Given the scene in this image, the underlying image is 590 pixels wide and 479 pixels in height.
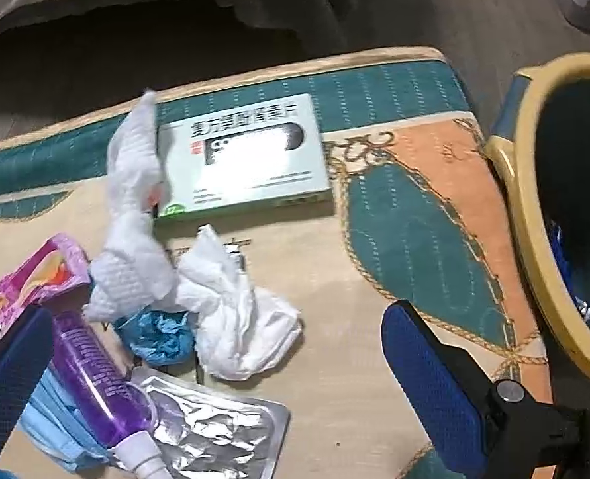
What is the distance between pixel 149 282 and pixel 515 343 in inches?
8.43

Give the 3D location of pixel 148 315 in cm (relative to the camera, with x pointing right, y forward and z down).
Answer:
(-7.9, 21.2, 4.3)

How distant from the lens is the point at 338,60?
28.9cm

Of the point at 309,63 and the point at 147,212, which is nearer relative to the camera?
the point at 147,212

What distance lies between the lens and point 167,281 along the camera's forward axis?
21.1cm

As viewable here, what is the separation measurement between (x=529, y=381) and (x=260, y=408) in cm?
16.1

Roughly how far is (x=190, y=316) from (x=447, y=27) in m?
0.645

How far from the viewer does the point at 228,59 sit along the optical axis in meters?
0.600

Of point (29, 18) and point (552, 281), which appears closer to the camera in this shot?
point (552, 281)

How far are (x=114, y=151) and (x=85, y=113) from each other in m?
0.456

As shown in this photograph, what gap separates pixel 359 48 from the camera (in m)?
0.593

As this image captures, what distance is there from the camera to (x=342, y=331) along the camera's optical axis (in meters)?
0.231

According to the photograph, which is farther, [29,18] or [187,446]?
[29,18]

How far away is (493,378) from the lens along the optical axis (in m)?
0.211

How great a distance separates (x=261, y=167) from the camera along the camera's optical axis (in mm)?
245

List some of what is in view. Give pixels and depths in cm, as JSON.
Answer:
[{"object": "silver blister sheet", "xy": [217, 446], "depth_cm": 20.4}, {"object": "small blue wad", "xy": [157, 333], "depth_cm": 21.6}, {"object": "blue face mask", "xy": [58, 419], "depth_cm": 19.6}, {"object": "crumpled white tissue", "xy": [131, 227], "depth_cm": 21.2}]

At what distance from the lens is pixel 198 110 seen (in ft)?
0.933

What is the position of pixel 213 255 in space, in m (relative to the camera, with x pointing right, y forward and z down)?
(-0.047, 0.232, 0.010)
